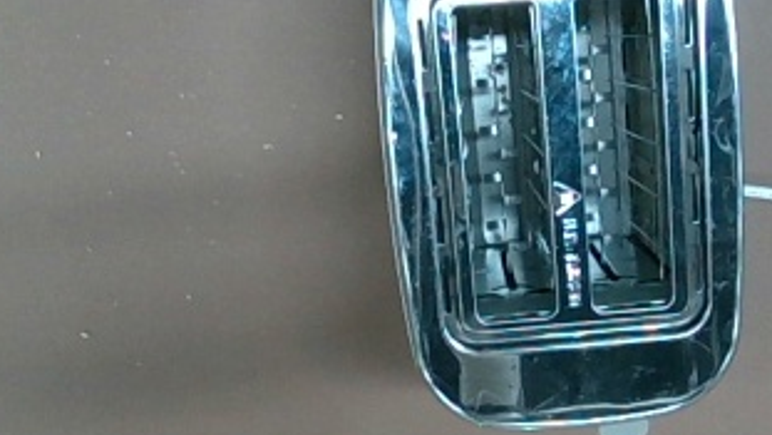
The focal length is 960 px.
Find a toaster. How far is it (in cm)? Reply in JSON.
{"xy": [559, 135], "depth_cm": 41.5}
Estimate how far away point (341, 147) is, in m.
0.592
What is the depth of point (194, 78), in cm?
58.4
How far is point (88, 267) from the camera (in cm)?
60.5
